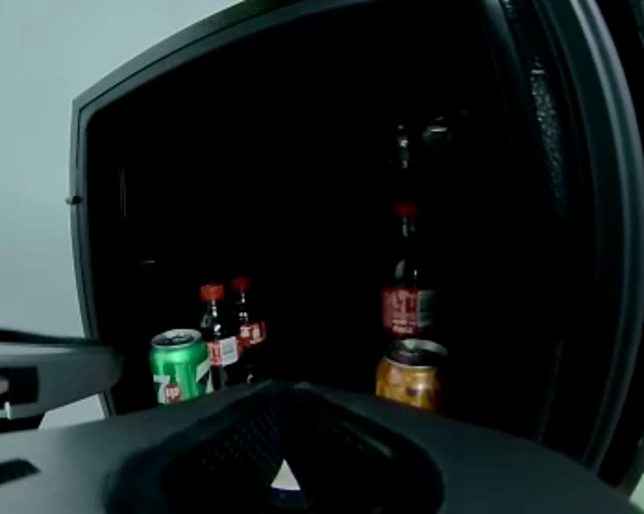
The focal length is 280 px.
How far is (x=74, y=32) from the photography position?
0.37 metres

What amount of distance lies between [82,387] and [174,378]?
126 millimetres

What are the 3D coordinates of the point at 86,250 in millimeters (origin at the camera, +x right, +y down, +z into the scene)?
(-211, -5, 201)

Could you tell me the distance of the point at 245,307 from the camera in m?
0.37

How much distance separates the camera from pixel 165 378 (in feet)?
0.77

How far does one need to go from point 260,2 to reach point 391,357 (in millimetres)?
269

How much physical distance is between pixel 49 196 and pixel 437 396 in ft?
2.22

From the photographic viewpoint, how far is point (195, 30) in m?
0.15

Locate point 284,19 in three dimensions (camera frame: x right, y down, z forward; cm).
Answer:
(-1.9, -13.9, 13.3)

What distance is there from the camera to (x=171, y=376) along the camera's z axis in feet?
0.77

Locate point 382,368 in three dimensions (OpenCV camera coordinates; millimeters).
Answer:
(50, 90, 218)

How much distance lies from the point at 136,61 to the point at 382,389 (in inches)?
13.04

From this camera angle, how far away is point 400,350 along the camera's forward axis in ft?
0.75

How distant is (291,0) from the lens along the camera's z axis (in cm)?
13.0

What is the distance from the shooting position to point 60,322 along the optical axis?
15.87 inches

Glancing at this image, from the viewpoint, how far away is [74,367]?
0.11 metres

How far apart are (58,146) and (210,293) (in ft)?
1.56
